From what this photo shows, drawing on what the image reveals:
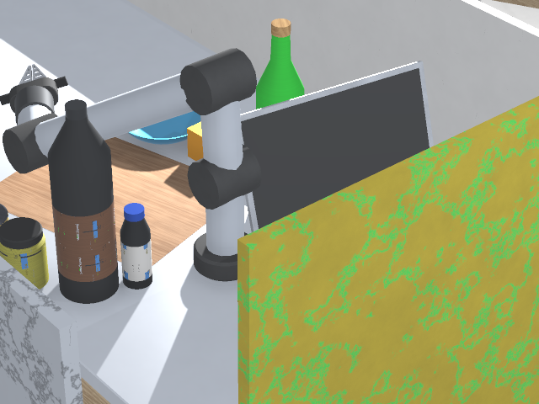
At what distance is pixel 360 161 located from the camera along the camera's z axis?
2309mm

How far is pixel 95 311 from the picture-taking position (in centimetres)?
213.7

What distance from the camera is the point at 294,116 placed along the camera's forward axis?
2.233 meters

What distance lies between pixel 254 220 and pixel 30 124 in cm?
38.1

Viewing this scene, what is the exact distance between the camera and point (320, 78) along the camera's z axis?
270.9cm

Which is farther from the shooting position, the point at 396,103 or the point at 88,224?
the point at 396,103

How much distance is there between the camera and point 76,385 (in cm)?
148.2

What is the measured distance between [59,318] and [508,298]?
743 millimetres

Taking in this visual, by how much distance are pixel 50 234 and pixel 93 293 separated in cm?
19.4

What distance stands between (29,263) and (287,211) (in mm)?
403

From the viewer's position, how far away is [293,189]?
225.8cm

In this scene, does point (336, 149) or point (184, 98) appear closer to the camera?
point (184, 98)

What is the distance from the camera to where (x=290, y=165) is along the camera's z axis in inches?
88.46

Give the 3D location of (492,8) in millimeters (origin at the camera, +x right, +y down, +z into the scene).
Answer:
(351, -305, 2320)

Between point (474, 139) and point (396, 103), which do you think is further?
point (396, 103)

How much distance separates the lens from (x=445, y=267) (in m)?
1.834

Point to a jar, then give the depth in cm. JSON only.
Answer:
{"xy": [25, 249], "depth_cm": 212.4}

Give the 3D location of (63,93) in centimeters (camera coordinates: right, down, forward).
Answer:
(-37.3, -19.8, 266.3)
